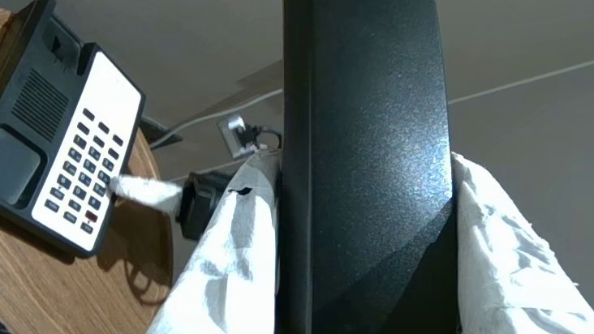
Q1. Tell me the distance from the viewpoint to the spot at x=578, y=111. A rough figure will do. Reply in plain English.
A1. It's 961 mm away.

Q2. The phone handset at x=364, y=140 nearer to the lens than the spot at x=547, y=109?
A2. yes

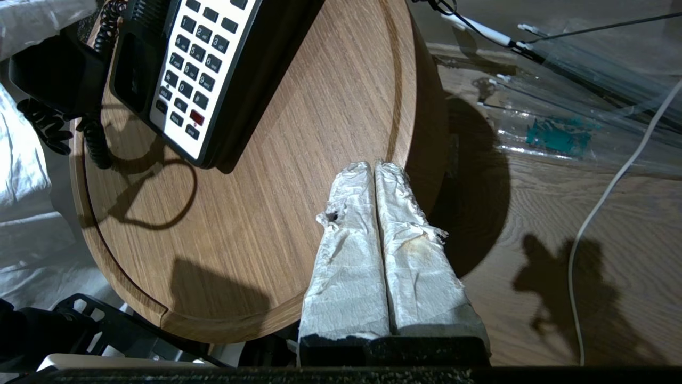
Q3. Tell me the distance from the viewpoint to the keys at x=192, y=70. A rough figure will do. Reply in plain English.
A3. It's 273 mm away.

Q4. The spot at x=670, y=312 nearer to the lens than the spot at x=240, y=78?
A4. no

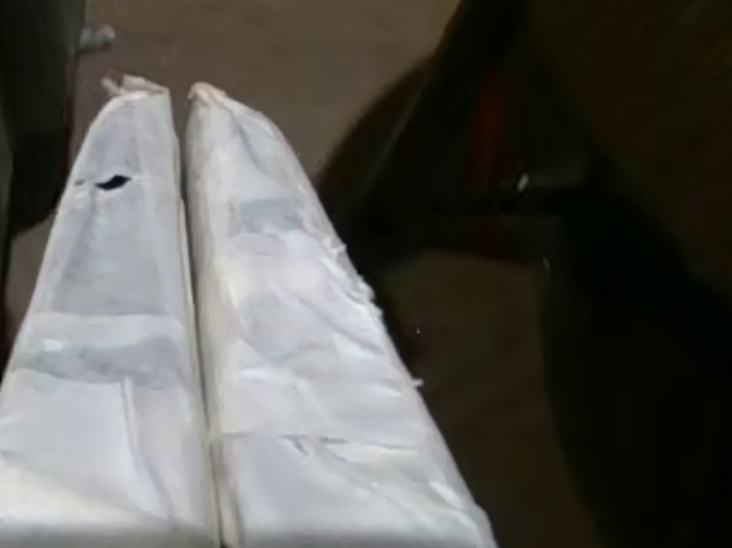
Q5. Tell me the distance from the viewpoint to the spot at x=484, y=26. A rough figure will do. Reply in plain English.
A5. It's 537 mm away.

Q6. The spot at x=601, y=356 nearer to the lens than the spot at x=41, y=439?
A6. no

